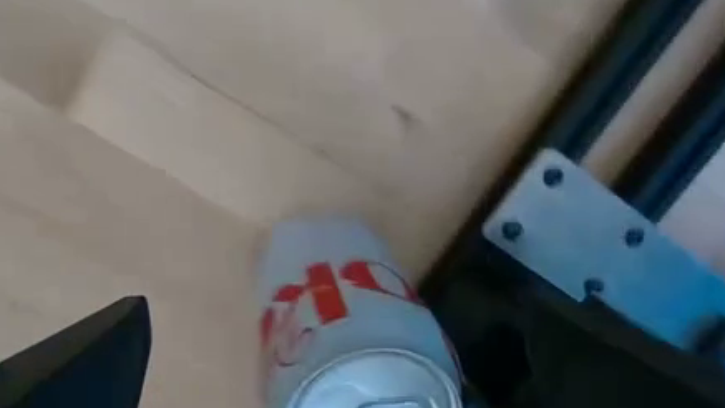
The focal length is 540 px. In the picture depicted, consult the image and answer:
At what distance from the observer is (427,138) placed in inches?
10.43

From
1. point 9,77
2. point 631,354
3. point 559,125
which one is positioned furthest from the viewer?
point 559,125

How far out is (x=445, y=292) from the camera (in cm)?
27.1

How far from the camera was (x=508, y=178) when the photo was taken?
272 millimetres

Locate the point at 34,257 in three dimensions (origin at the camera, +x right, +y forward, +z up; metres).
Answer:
(-0.158, 0.242, -0.026)

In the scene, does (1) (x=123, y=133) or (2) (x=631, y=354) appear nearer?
(2) (x=631, y=354)

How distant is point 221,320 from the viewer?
270mm

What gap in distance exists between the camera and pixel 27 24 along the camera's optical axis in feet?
0.709

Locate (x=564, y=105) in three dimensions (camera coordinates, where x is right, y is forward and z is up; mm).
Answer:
(92, 265, 45)

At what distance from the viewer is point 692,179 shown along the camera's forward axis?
0.280 meters

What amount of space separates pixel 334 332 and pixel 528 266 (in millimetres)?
126

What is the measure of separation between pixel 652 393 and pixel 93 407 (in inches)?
3.30

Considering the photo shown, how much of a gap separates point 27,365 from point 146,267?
19.6 centimetres

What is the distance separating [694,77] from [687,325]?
12.5cm

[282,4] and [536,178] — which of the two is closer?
[282,4]

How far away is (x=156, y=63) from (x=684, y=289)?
10.95 inches

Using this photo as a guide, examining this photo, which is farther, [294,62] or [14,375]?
[294,62]

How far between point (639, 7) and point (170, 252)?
24.3 centimetres

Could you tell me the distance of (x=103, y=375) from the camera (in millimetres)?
79

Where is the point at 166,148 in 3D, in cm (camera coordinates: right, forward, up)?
(-9.0, 24.2, 2.6)

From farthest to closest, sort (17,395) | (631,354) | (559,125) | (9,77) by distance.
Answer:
1. (559,125)
2. (9,77)
3. (631,354)
4. (17,395)

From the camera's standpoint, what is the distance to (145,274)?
255mm

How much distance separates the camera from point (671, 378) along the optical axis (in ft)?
0.267
